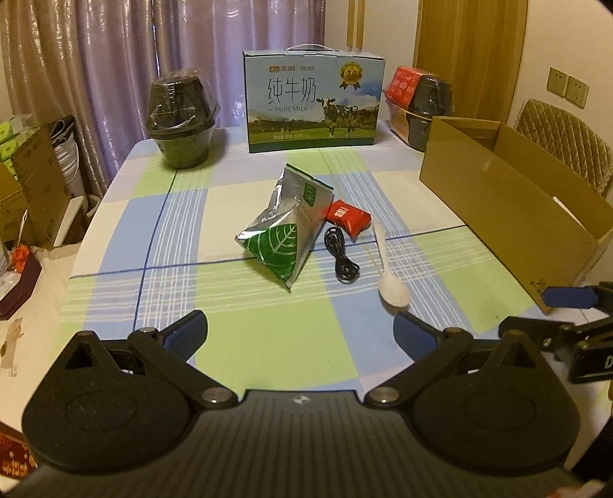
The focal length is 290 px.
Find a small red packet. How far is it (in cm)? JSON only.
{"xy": [349, 219], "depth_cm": 37.6}
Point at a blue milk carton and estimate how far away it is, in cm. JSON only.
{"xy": [312, 102], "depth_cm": 50.4}
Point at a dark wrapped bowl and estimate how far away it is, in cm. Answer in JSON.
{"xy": [182, 121], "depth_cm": 42.5}
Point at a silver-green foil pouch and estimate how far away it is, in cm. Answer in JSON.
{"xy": [286, 234], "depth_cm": 32.5}
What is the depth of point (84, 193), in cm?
122.2
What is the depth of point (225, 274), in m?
0.328
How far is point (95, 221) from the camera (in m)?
0.390
